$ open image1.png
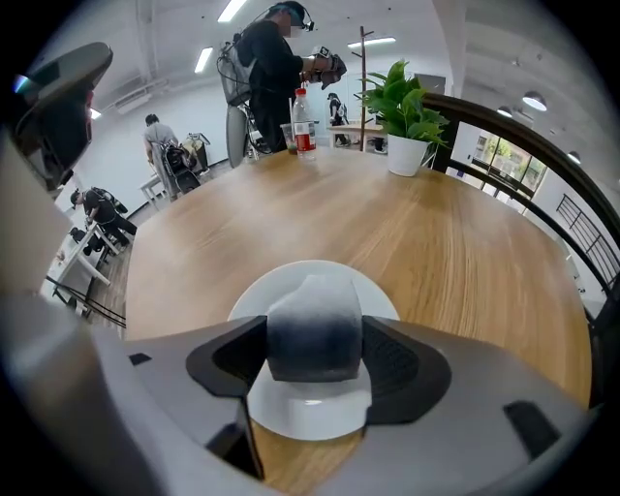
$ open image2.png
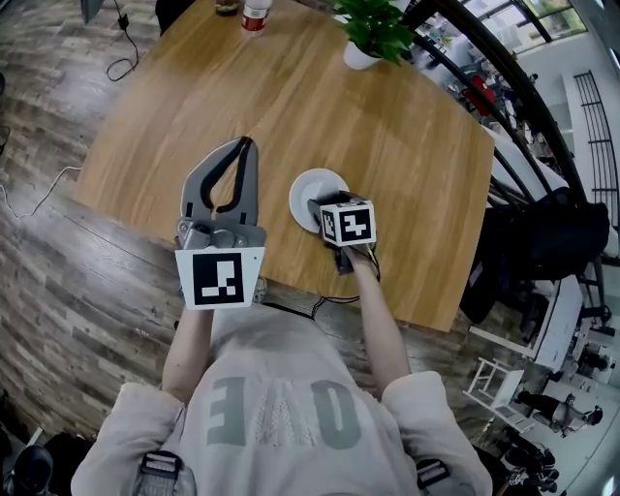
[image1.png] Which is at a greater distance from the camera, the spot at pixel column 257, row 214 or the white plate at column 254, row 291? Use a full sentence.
Between the spot at pixel column 257, row 214 and the white plate at column 254, row 291, the greater distance from the camera belongs to the spot at pixel column 257, row 214.

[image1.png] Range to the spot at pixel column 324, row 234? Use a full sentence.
The camera sees the spot at pixel column 324, row 234 at a depth of 21.4 centimetres.

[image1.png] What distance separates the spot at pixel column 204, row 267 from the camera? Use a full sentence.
Relative to the camera, the spot at pixel column 204, row 267 sits at a depth of 18.7 centimetres.

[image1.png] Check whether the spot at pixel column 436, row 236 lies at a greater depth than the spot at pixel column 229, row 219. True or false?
False.

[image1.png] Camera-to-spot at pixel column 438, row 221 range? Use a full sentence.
By my estimate, the spot at pixel column 438, row 221 is 21.4 centimetres from the camera.

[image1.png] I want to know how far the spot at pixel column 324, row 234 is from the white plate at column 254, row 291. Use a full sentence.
The segment joining the spot at pixel column 324, row 234 and the white plate at column 254, row 291 has a length of 12.3 centimetres.

